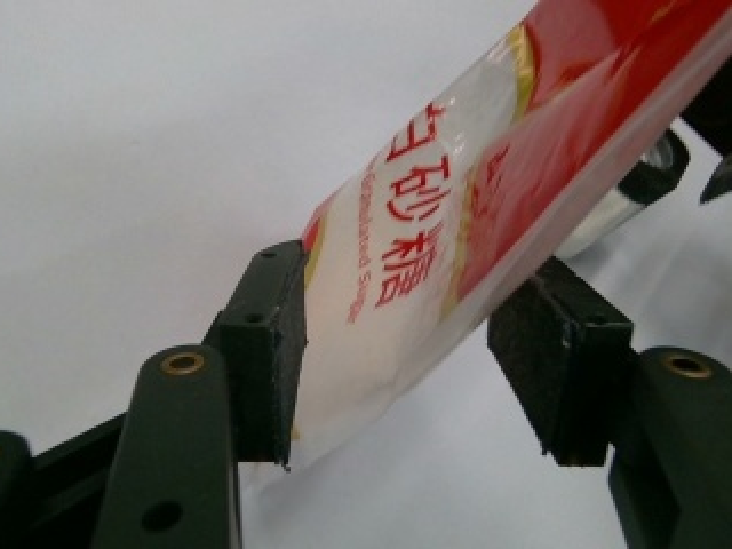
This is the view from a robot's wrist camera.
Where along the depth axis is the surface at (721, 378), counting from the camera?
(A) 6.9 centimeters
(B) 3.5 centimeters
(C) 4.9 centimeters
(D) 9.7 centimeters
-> (A)
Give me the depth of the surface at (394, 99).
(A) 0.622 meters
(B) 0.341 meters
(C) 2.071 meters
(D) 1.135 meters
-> (B)
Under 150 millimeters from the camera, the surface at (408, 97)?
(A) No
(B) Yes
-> (A)
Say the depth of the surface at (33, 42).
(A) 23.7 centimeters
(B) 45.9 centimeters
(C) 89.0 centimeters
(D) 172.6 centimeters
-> (A)
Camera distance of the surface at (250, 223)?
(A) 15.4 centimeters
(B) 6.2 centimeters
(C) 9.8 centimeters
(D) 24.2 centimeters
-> (D)
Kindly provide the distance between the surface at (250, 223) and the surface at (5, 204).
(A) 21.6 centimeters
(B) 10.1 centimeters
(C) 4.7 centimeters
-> (B)
